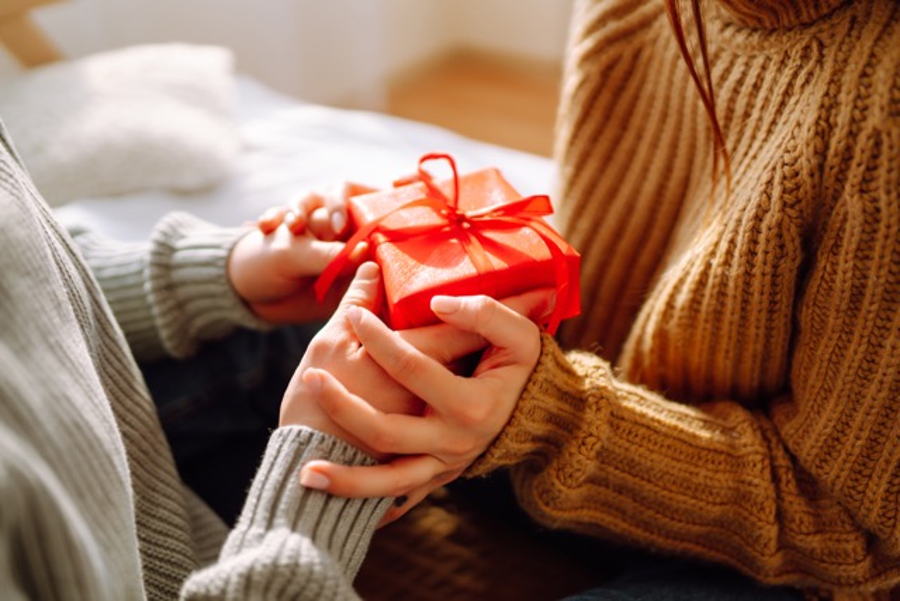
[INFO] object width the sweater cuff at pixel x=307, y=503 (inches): 3.1
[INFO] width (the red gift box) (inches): 5.9
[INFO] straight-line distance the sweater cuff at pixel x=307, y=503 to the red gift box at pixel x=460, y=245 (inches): 7.8
